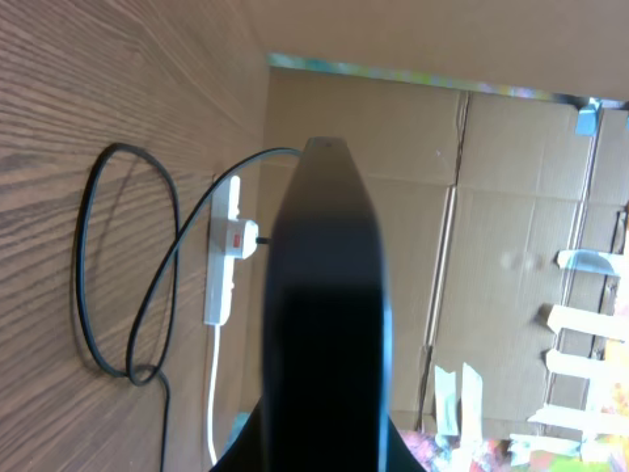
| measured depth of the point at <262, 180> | 37.8 in |
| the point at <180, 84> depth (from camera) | 15.8 in |
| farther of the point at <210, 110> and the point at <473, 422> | the point at <473, 422> |
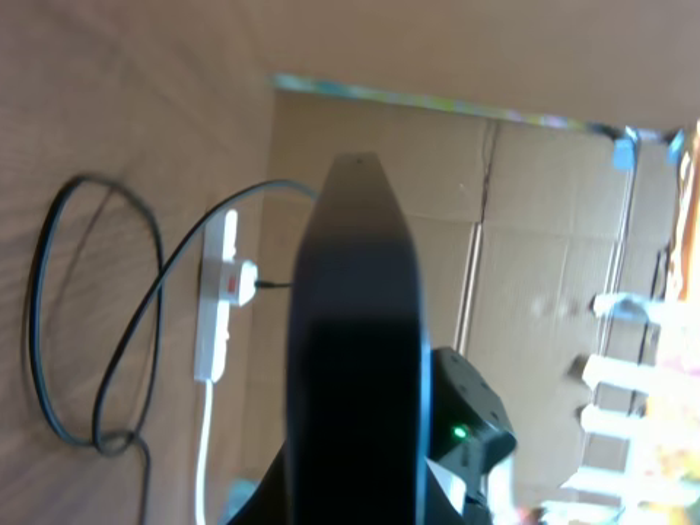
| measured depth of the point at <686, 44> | 22.0 in |
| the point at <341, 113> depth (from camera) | 37.4 in |
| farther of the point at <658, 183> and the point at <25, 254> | the point at <658, 183> |
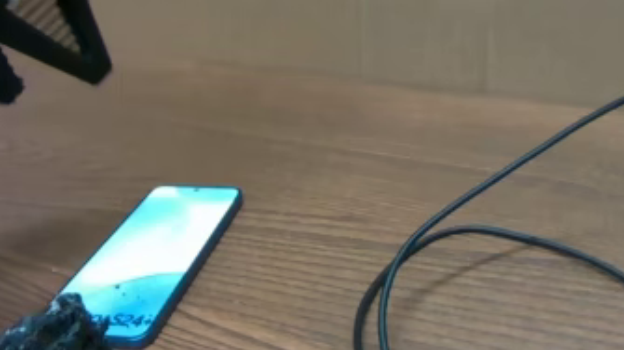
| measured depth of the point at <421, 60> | 25.6 in |
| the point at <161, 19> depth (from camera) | 31.8 in |
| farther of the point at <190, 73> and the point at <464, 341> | the point at <190, 73> |
